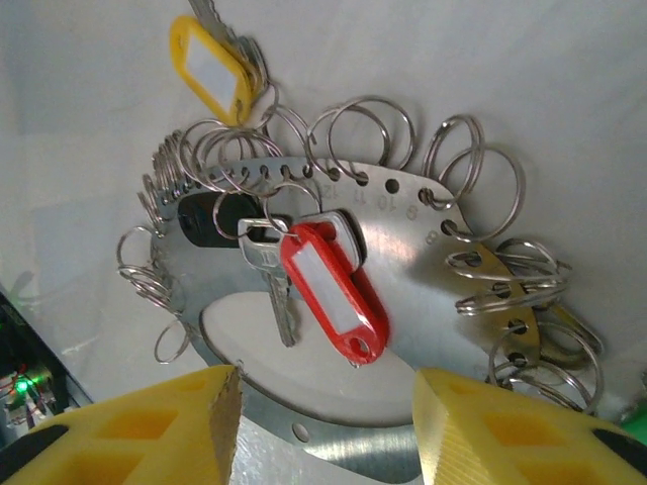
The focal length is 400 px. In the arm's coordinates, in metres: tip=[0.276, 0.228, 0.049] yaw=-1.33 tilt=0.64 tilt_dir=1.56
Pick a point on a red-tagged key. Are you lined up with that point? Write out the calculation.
Red-tagged key: pixel (317, 268)
Spot straight below the gripper: (396, 323)
Error right in the image ≈ -0.025 m
Error up in the image ≈ 0.013 m
Image right, in the arm's axes = (cos(yaw), sin(yaw)) = (cos(-1.33), sin(-1.33)) = (0.238, -0.971)
Image up, in the arm's axes = (-sin(yaw), cos(yaw)) = (0.971, 0.238)
Move = error right · image right + error up · image up = -0.025 · (0.238, -0.971) + 0.013 · (0.971, 0.238) = (0.007, 0.027) m
Target = tip + move = (0.276, 0.228) + (0.007, 0.027) = (0.283, 0.255) m
Distance to move = √(0.007² + 0.027²) = 0.028 m
Lined up (within 0.02 m)? 0.028 ≥ 0.02, so no
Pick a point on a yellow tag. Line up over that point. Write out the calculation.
Yellow tag: pixel (214, 75)
Spot straight below the gripper: (396, 323)
Error right in the image ≈ -0.074 m
Error up in the image ≈ 0.073 m
Image right, in the arm's axes = (cos(yaw), sin(yaw)) = (cos(-1.33), sin(-1.33)) = (0.238, -0.971)
Image up, in the arm's axes = (-sin(yaw), cos(yaw)) = (0.971, 0.238)
Move = error right · image right + error up · image up = -0.074 · (0.238, -0.971) + 0.073 · (0.971, 0.238) = (0.053, 0.089) m
Target = tip + move = (0.276, 0.228) + (0.053, 0.089) = (0.329, 0.317) m
Distance to move = √(0.053² + 0.089²) = 0.104 m
Lined up already (within 0.02 m)? 0.104 ≥ 0.02, so no
